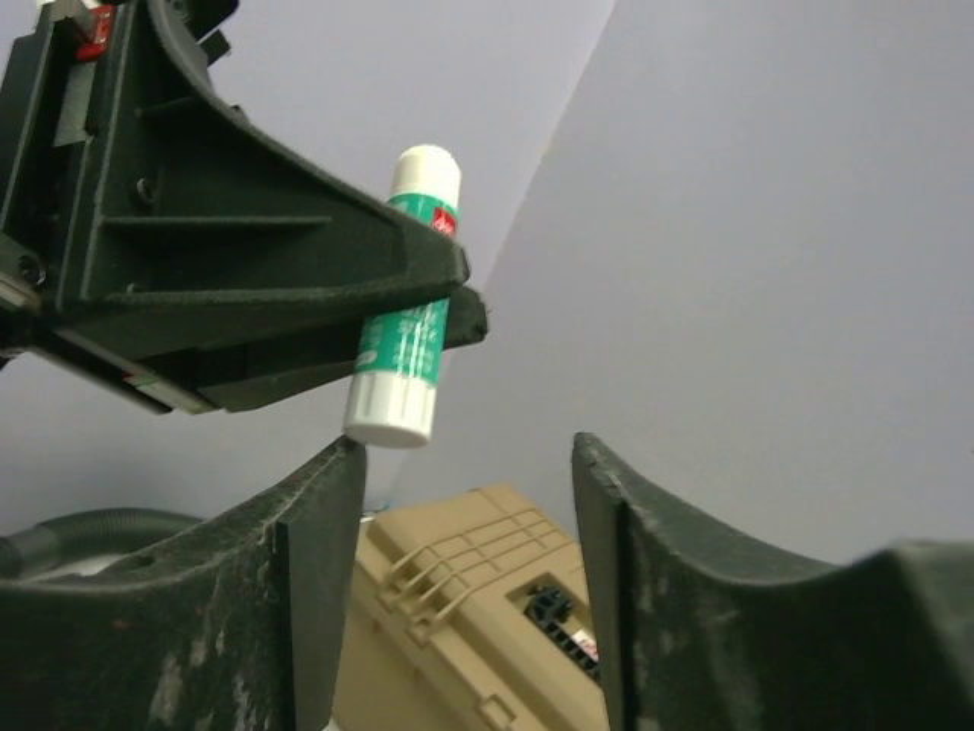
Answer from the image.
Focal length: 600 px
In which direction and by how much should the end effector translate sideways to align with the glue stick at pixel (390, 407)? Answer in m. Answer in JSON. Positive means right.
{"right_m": -0.015}
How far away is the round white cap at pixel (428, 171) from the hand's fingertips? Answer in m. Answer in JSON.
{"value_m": 0.069}
